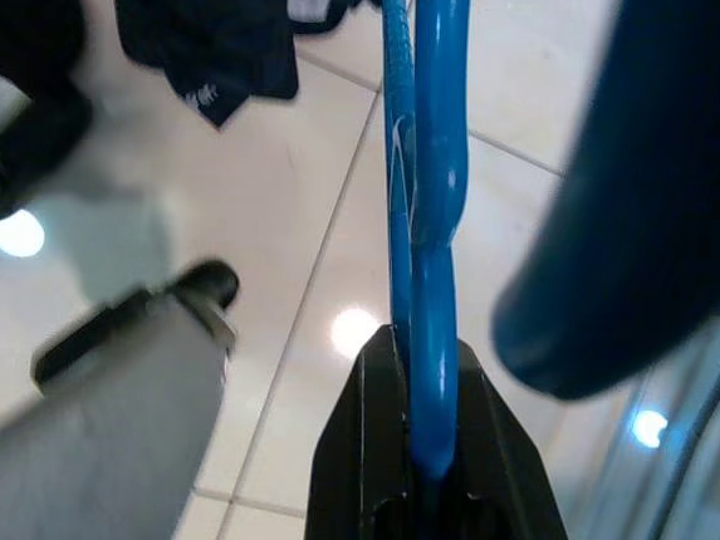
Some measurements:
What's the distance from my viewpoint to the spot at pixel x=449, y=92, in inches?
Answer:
2.4
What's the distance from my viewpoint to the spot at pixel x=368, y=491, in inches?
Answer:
2.5
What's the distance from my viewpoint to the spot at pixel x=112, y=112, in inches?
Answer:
24.6
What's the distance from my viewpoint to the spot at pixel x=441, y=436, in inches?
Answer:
2.6
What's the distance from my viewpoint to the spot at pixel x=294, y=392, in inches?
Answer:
28.1
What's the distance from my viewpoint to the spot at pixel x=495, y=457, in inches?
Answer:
2.7
